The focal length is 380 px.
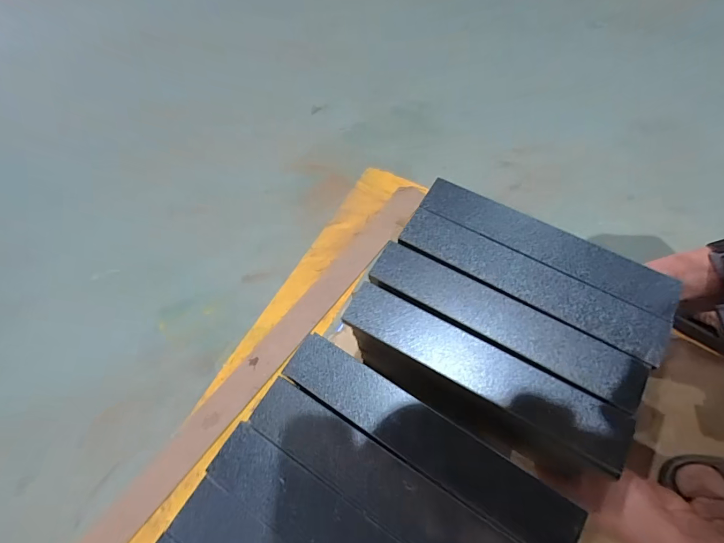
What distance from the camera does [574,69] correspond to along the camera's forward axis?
1.51 meters

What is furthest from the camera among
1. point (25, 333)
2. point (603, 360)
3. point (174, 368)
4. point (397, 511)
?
point (25, 333)

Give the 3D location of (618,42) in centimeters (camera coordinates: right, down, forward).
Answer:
(99.3, -88.5, 145.5)

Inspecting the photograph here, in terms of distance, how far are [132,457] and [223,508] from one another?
0.44m

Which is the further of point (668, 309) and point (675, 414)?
point (675, 414)

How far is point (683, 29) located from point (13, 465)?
7.649 feet

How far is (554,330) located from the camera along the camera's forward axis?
0.981ft

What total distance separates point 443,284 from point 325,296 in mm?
402

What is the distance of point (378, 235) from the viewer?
73.0 centimetres

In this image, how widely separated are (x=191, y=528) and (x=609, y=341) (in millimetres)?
327

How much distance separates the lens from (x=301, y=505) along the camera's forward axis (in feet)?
0.82

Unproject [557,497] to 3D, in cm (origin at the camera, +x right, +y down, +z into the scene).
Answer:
(12.9, 14.9, 24.9)

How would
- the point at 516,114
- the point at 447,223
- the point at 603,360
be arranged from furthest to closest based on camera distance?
the point at 516,114 → the point at 447,223 → the point at 603,360

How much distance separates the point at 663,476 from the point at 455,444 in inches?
11.95

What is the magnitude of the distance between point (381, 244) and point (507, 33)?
3.693 feet

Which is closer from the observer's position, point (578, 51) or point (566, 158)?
point (566, 158)

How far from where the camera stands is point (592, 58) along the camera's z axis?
1483 mm

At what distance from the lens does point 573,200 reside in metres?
0.75

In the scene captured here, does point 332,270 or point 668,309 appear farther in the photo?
point 332,270

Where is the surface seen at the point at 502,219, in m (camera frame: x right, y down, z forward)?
(0.128, -0.047, 0.343)

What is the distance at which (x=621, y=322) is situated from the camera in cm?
29.7

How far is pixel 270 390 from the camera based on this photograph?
0.968 feet

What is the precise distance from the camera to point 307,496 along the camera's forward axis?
253 millimetres
